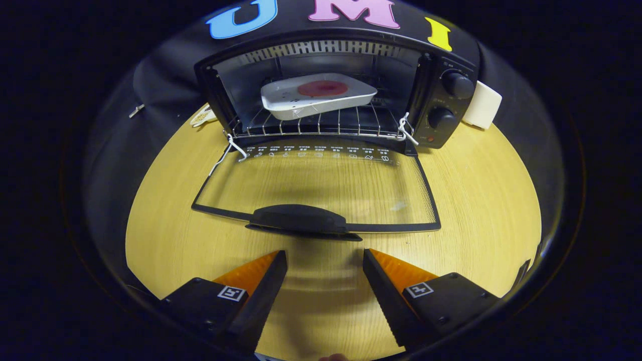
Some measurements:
In this image, the depth of the toaster oven located at <326, 91> is roughly 8.0 inches.
The distance from the camera to the surface at <440, 198> is 7.3 inches.
Of the surface at <339, 194> and the surface at <245, 278>, the more remote from the camera is the surface at <339, 194>.
The surface at <200, 271> lies at roughly 5.7 inches from the camera.
The 3D distance between the toaster oven located at <326, 91> and the surface at <345, 79> comes to 2.4 inches.
In the comparison between the surface at <461, 186> and the surface at <345, 79>, the closer to the camera is the surface at <461, 186>.
The z-distance from the camera to the surface at <320, 103> is 6.6 inches.
The direct distance between the surface at <320, 103> and the surface at <200, 271> works out to 11.5 inches.
